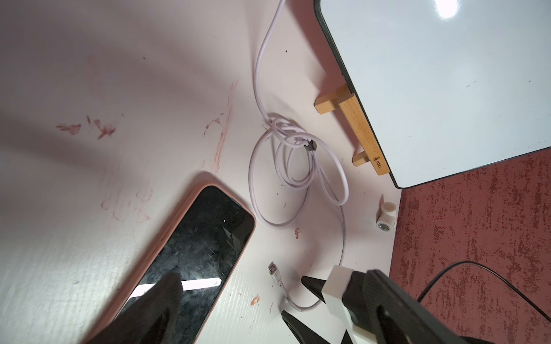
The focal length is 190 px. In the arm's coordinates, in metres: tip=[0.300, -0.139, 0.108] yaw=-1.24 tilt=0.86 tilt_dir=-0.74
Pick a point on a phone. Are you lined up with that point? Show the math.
Phone: pixel (198, 247)
Where the gripper would land if lowered straight down: (195, 229)
Gap right in the image ≈ 0.002 m
Gap up in the image ≈ -0.016 m
Image right, in the arm's axes = (cos(yaw), sin(yaw)) = (cos(-1.24), sin(-1.24)) = (0.325, -0.946)
Image up, in the arm's axes = (-sin(yaw), cos(yaw)) = (0.946, 0.325)
Move = gap right × image right + gap up × image up = 0.002 × (0.325, -0.946) + (-0.016) × (0.946, 0.325) = (-0.014, -0.007) m
Target = tip + move = (0.300, -0.139) + (-0.014, -0.007) = (0.286, -0.146) m
Length of the move = √((-0.014)² + (-0.007)²) = 0.016 m
Lined up (within 0.02 m)? 0.016 < 0.02, so yes
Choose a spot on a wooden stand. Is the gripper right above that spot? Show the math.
Wooden stand: pixel (341, 99)
Where the gripper would land if lowered straight down: (195, 229)
Gap right in the image ≈ 0.168 m
Gap up in the image ≈ 0.118 m
Image right, in the arm's axes = (cos(yaw), sin(yaw)) = (cos(-1.24), sin(-1.24)) = (0.325, -0.946)
Image up, in the arm's axes = (-sin(yaw), cos(yaw)) = (0.946, 0.325)
Move = gap right × image right + gap up × image up = 0.168 × (0.325, -0.946) + 0.118 × (0.946, 0.325) = (0.166, -0.121) m
Target = tip + move = (0.300, -0.139) + (0.166, -0.121) = (0.466, -0.260) m
Length of the move = √(0.166² + (-0.121)²) = 0.205 m
Lined up (within 0.02 m)? 0.205 ≥ 0.02, so no
